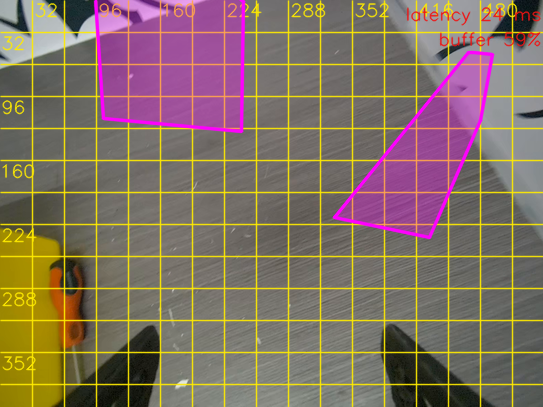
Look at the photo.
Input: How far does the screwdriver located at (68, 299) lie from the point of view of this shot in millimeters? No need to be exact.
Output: 244 millimeters.
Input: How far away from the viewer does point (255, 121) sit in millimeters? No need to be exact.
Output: 299 millimeters.
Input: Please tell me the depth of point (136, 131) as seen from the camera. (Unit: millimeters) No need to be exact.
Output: 318 millimeters.
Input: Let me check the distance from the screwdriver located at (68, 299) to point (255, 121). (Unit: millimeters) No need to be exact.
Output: 277 millimeters.
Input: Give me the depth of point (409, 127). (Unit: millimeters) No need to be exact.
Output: 271 millimeters.
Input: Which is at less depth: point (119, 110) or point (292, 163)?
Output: Point (292, 163).
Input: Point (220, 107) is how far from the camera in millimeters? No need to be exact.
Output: 313 millimeters.
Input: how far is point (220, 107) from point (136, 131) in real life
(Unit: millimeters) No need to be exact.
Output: 120 millimeters.
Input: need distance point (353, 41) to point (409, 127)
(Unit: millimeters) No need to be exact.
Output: 151 millimeters.
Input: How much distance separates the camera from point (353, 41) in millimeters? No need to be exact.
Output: 323 millimeters.
